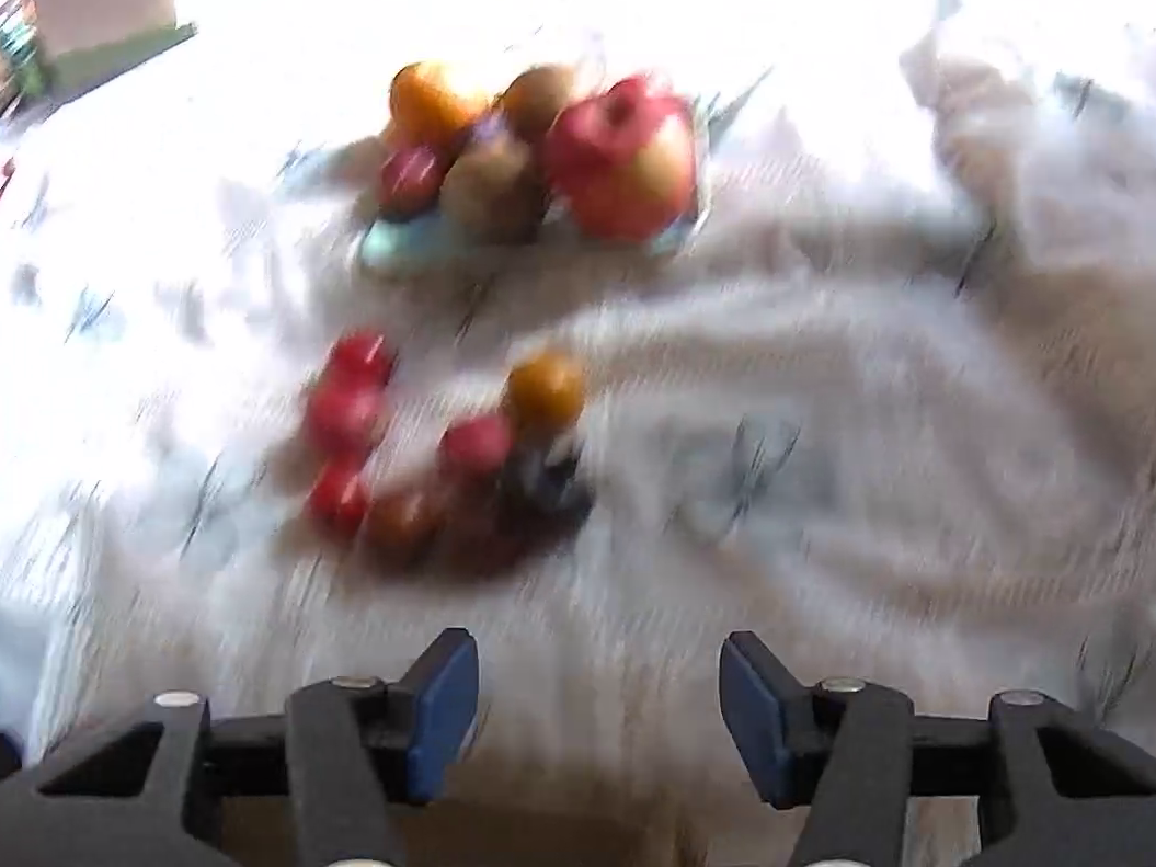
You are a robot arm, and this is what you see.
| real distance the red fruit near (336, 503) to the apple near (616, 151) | 20.6 centimeters |
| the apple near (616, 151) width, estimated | 7.0 centimeters |
